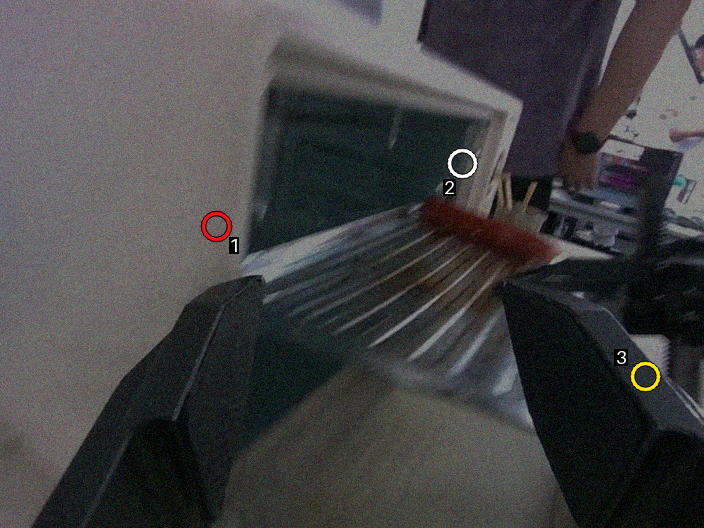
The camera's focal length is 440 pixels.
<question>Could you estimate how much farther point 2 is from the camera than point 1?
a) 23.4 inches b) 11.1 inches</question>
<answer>b</answer>
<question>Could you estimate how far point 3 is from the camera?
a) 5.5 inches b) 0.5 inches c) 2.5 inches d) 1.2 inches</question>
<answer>c</answer>
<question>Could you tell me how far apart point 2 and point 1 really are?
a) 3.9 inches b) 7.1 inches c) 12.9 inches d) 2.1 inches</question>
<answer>c</answer>
